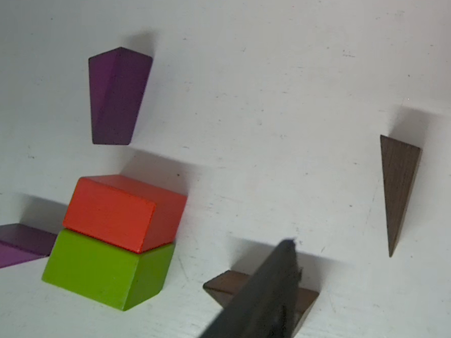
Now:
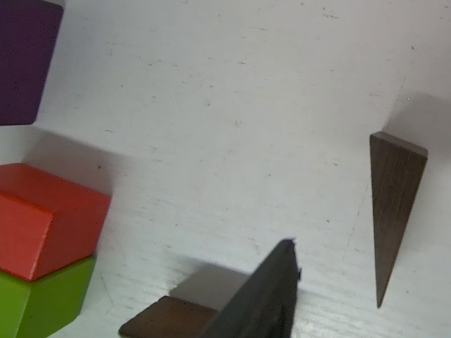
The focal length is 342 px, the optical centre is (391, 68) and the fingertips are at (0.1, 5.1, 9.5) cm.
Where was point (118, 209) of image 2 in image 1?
[192, 206]
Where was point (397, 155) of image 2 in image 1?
[399, 149]
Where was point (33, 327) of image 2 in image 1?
[137, 290]
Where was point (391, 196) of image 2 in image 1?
[395, 184]
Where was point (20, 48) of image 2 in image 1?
[127, 88]
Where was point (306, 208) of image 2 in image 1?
[334, 197]
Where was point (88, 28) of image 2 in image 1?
[170, 72]
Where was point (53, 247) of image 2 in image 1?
[152, 230]
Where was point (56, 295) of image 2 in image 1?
[152, 268]
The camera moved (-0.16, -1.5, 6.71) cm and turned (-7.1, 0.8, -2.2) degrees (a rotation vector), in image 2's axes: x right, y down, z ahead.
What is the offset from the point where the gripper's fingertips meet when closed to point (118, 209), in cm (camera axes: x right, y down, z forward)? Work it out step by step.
Match in image 1: (192, 206)
Lens distortion: small
With the camera's turn undone = (192, 206) rotated by (7.1, -0.8, 2.2) degrees = (189, 152)
Disparity in x = 189 − 118 = 71 px
Pixels from centre = 189 − 391 = -202 px
Depth = (focal length × move right − pixels from centre × move ahead) / disparity = (342 × (-0.16) − (-202) × 6.71) / 71 = (-54.72 − (-1355.42)) / 71 = 1300.7 / 71 = 18.3 cm
Right of the camera ≈ -14.6 cm
Down from the camera ≈ 7.1 cm
From the fingertips = (right, down, depth) − fingertips = (-14.6, 7.1, 18.3) − (0.1, 5.1, 9.5) = (-14.7, 2.0, 8.8) cm
Is that point where the fingertips would close? no
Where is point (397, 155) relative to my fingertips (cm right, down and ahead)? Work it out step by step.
Match in image 1: (399, 149)
Lens distortion: small
With the camera's turn undone = (399, 149) rotated by (7.1, -0.8, 2.2) degrees = (392, 105)
Disparity in y = 105 − 155 = -50 px
Pixels from centre = 105 − 68 = 37 px
Depth = (focal length × move down − pixels from centre × move ahead) / disparity = (342 × (-1.5) − 37 × 6.71) / (-50) = (-513 − 248.27) / (-50) = -761.27 / (-50) = 15.2 cm
Right of the camera ≈ 0.3 cm
Down from the camera ≈ 3.6 cm
From the fingertips = (right, down, depth) − fingertips = (0.3, 3.6, 15.2) − (0.1, 5.1, 9.5) = (0.2, -1.5, 5.7) cm
Is that point where the fingertips would close? no
